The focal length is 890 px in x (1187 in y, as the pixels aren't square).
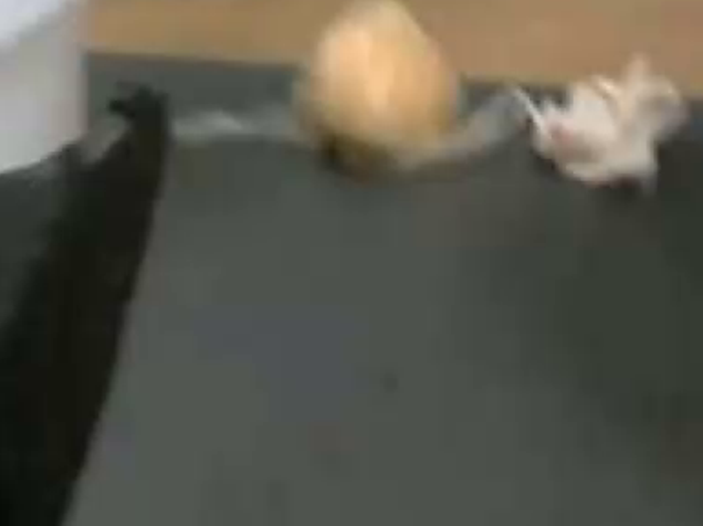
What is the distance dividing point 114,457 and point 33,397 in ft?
0.790

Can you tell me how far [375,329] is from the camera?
36.7 centimetres

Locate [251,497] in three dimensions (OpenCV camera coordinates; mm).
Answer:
(-33, 57, 305)

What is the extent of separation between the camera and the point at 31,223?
0.099m

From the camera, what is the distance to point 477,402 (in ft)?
1.074

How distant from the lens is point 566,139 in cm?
44.6

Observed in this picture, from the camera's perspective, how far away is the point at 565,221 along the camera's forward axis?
41.5cm

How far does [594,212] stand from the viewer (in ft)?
1.373

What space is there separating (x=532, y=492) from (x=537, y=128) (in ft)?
0.690

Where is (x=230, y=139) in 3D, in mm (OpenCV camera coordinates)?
(-68, -54, 511)

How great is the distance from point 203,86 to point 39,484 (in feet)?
1.640

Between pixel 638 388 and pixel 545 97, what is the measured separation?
21.9 centimetres

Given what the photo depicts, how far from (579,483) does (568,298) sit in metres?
0.088

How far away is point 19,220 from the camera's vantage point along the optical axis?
100 mm

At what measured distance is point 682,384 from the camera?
32.6 centimetres

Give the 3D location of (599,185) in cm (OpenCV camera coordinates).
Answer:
(12.4, -3.0, 43.7)

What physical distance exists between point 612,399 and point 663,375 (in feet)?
0.078

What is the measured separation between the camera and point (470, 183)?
1.476 feet
